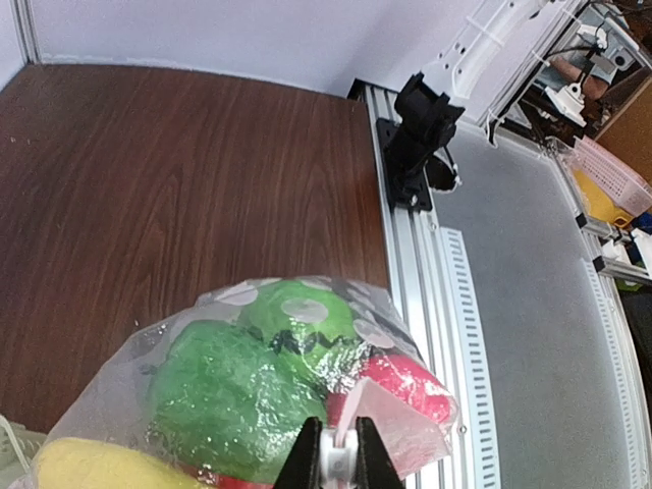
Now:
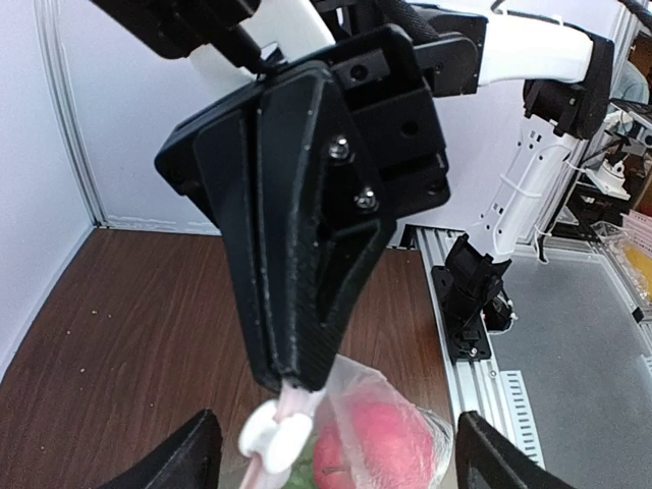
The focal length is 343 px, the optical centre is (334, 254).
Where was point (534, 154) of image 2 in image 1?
[505, 0]
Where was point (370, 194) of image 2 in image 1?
out of view
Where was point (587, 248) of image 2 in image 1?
[537, 149]
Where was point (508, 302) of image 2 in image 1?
[454, 166]
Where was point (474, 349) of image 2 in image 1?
[414, 198]
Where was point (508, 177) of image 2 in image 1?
[475, 19]
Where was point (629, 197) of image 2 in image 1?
[585, 124]
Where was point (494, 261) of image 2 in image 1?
[450, 102]
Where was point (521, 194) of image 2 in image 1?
[486, 36]
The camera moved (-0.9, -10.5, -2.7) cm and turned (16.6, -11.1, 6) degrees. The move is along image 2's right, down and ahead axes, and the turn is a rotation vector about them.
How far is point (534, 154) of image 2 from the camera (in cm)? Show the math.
Match in image 1: (505, 0)
Lens distortion: too large to triangulate
Estimated depth ≈ 34.6 cm
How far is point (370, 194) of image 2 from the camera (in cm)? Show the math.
Match in image 1: out of view, so can't triangulate
Estimated depth ≈ 10.7 cm
